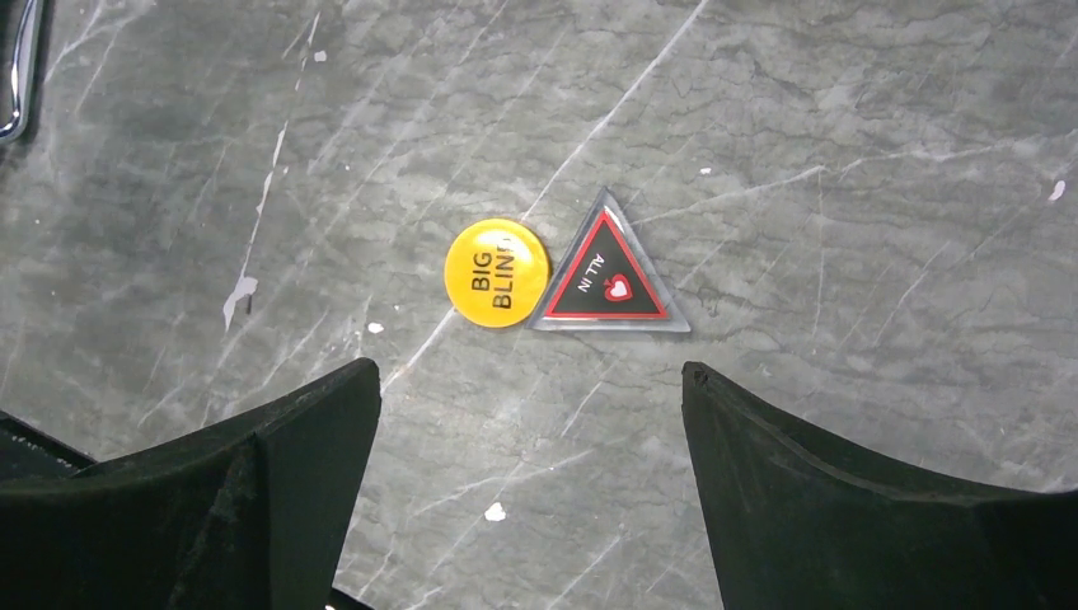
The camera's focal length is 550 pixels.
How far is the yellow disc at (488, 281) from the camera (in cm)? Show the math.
Actual span ≈ 5.0 cm
Edges: (465, 317), (525, 227)
Span in pixels = √((525 - 465)² + (317 - 227)²) = 108 px
Depth = focal length × actual span / span in pixels = 550 × 5.0 / 108 = 25.5 cm
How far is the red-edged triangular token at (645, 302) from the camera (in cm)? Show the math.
Actual span ≈ 5.9 cm
Edges: (567, 258), (688, 326)
Span in pixels = √((688 - 567)² + (326 - 258)²) = 139 px
Depth = focal length × actual span / span in pixels = 550 × 5.9 / 139 = 23.3 cm
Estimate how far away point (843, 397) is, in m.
0.224
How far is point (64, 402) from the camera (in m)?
0.322
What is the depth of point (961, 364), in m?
0.214
